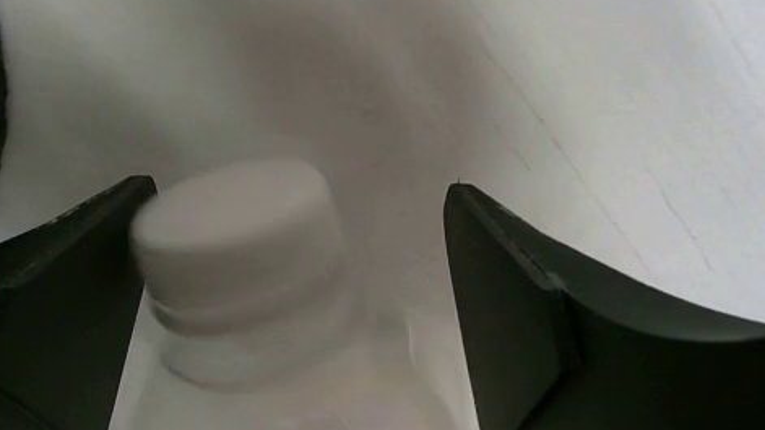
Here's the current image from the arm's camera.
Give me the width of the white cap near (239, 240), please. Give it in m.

0.047 meters

